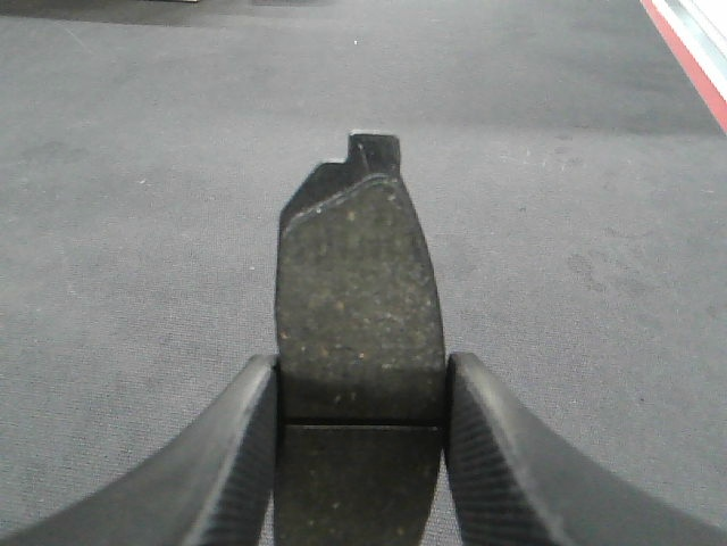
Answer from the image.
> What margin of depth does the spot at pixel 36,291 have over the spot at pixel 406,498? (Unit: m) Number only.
0.335
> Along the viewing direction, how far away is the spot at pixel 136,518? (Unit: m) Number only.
0.062
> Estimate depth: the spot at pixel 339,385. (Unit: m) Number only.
0.112
